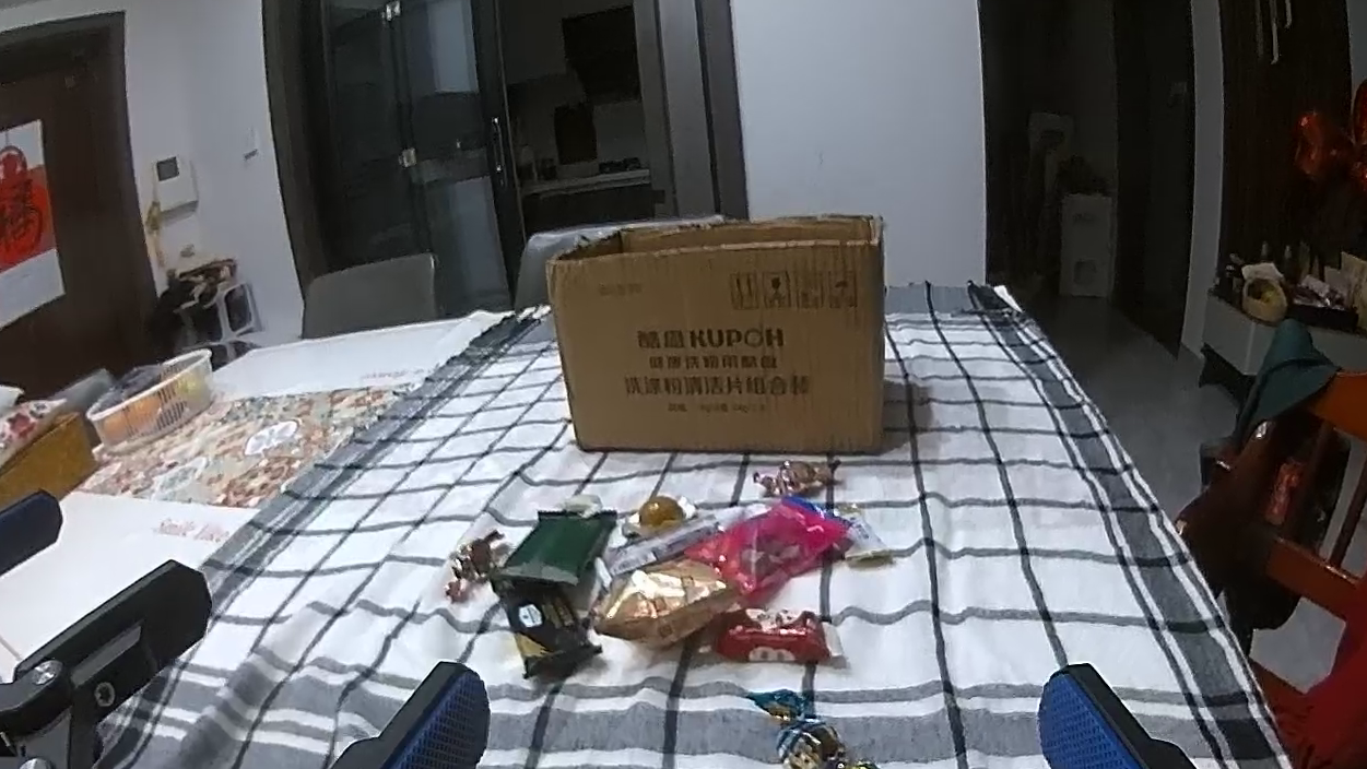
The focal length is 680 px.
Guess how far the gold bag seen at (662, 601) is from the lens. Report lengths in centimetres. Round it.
Roughly 30 cm

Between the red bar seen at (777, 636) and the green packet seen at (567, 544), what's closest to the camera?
The red bar

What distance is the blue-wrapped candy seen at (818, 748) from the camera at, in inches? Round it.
Roughly 10 in

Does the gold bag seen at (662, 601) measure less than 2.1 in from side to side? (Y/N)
Y

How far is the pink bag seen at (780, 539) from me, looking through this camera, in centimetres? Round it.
Roughly 37 cm

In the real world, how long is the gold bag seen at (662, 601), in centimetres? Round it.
Roughly 6 cm

